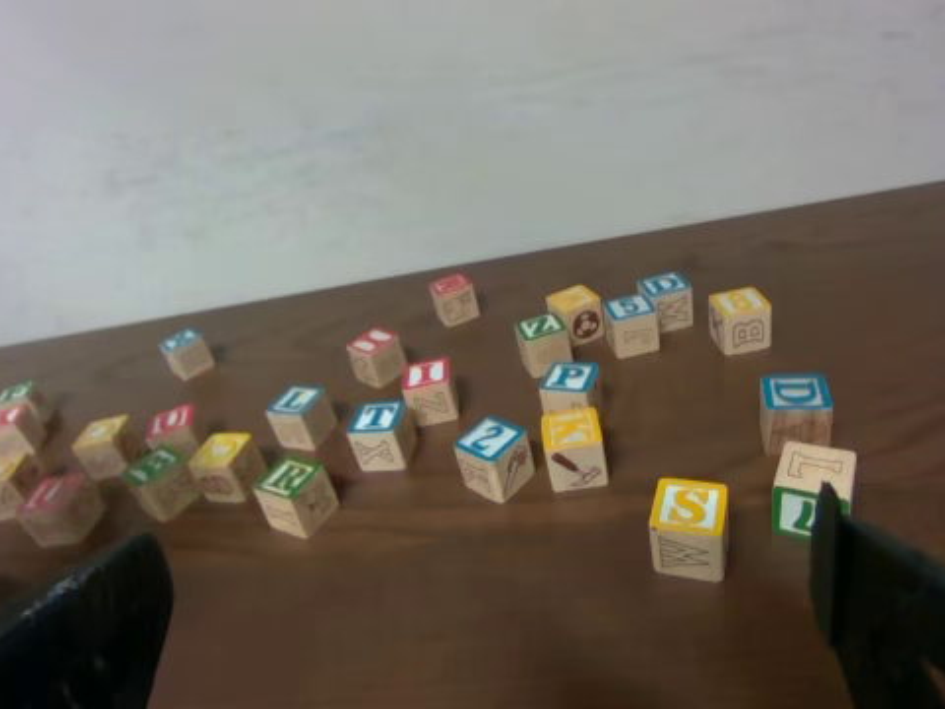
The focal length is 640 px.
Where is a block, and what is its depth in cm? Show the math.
Location: (692, 503)
Edges: (684, 576), (694, 482)
Size in pixels = sqrt((694 - 684)^2 + (576 - 482)^2) = 95 px
Real size ≈ 4.1 cm
Distance from the camera = focal length * real size / size in pixels = 640 * 4.1 / 95 = 27.6 cm
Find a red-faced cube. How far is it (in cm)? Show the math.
Location: (430, 392)
Edges: (423, 363), (434, 421)
Size in pixels = sqrt((434 - 423)^2 + (421 - 363)^2) = 59 px
Real size ≈ 3.8 cm
Distance from the camera = focal length * real size / size in pixels = 640 * 3.8 / 59 = 41.2 cm
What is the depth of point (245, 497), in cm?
38.7
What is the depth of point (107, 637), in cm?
7.8
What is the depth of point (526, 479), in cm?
35.1
